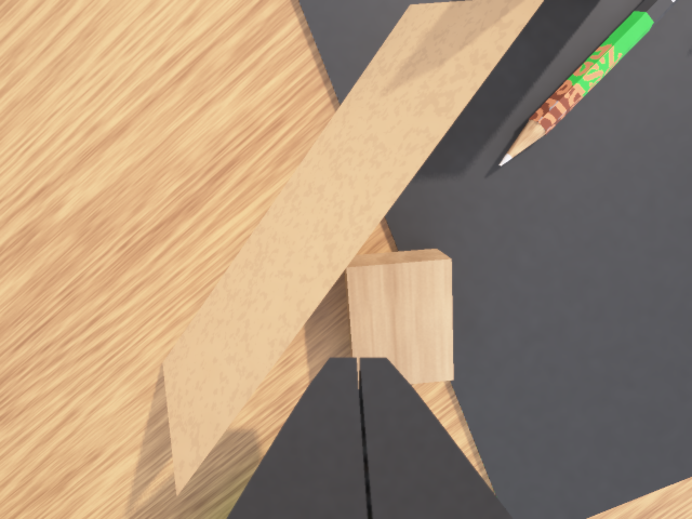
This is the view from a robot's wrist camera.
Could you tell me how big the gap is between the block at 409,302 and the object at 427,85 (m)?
0.006 m

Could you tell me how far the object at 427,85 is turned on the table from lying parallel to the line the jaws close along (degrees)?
54 degrees

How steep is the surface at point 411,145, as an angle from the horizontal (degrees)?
64 degrees

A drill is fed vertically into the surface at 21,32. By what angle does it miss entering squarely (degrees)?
0 degrees

